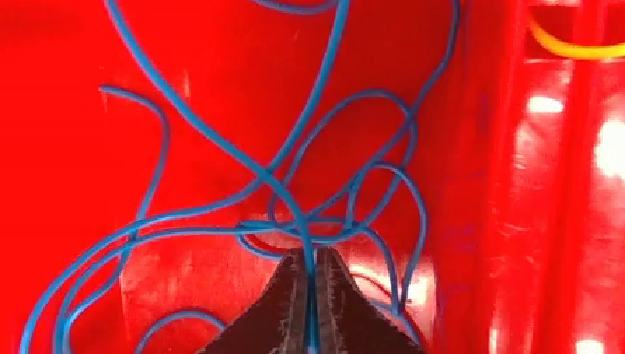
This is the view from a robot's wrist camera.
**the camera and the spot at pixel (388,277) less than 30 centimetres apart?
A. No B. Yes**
B

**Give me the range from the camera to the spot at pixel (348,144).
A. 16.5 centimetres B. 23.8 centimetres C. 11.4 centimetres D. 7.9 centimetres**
A

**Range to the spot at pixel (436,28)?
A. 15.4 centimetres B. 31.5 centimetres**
A

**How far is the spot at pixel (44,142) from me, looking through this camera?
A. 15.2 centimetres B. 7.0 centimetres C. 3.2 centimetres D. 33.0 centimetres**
A

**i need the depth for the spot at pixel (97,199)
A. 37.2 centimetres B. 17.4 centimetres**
B

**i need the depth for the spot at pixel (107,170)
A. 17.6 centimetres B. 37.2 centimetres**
A

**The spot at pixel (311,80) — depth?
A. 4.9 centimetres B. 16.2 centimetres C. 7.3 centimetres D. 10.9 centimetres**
B

